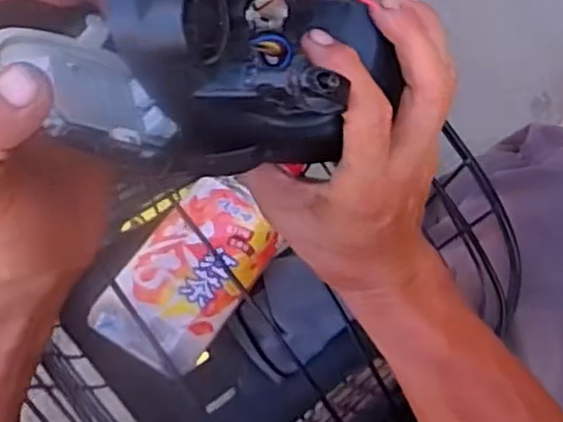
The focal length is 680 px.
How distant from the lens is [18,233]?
0.313 meters

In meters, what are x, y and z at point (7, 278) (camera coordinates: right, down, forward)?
(-0.111, 0.027, 0.329)

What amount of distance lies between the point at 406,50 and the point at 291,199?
101 millimetres

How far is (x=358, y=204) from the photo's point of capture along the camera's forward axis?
33.3 cm

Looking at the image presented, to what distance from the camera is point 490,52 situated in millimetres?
1155

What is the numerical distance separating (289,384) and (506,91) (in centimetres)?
74.6

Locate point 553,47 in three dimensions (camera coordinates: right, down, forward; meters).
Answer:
(0.485, -0.292, 1.126)

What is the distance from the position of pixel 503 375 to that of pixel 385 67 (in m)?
0.201

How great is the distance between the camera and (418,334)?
38.5 centimetres

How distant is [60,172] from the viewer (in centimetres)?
33.5

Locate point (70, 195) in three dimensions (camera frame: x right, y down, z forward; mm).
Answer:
(-92, -9, 345)

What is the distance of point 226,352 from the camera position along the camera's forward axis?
641 mm

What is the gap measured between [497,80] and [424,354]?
2.904 ft

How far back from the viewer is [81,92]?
1.088 feet

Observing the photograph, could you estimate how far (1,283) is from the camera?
330 mm

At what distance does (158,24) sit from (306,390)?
0.440 metres

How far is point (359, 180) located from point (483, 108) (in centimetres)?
92.4

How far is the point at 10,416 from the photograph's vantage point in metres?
0.380
